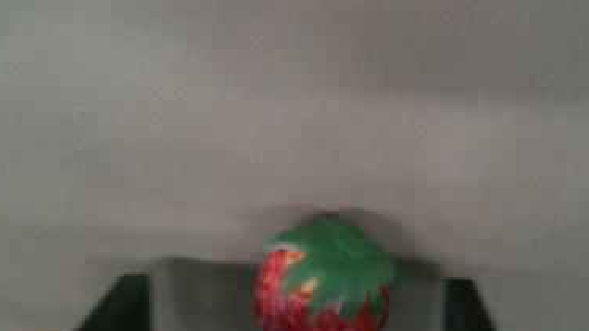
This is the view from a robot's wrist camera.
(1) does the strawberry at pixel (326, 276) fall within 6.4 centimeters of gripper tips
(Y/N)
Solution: Y.
